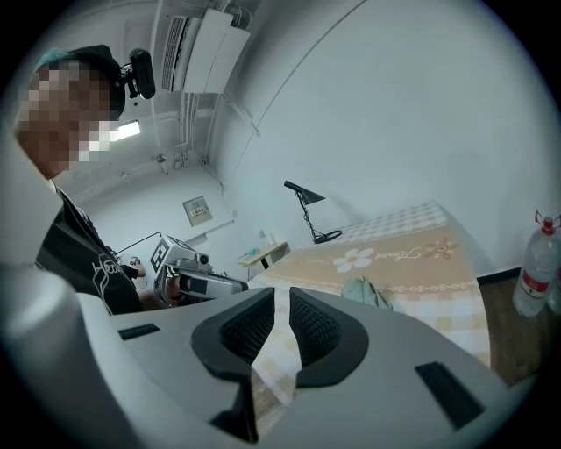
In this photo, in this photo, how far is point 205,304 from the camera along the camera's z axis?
0.225 feet

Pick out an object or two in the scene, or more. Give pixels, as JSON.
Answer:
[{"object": "umbrella", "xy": [366, 291]}]

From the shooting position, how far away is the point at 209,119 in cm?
172.9

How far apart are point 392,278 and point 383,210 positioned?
2.116 feet

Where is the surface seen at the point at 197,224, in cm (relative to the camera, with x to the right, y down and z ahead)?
(-170.5, 3.3, 245.6)

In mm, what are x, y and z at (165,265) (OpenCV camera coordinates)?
(-173, 64, 156)

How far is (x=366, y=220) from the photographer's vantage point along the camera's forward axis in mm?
863

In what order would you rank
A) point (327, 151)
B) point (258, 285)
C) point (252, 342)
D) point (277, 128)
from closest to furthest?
point (252, 342) < point (258, 285) < point (327, 151) < point (277, 128)

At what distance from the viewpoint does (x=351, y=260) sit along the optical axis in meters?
0.509

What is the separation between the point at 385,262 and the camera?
1.217 feet

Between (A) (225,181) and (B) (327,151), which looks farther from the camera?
(A) (225,181)

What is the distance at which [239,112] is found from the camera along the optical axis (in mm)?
1318

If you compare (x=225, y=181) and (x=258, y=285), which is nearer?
(x=258, y=285)

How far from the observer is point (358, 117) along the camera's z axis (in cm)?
62.6

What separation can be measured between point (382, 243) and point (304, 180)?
85.7 cm

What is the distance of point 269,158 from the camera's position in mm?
1365

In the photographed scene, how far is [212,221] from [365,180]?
2.765 meters

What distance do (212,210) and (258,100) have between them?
7.396ft
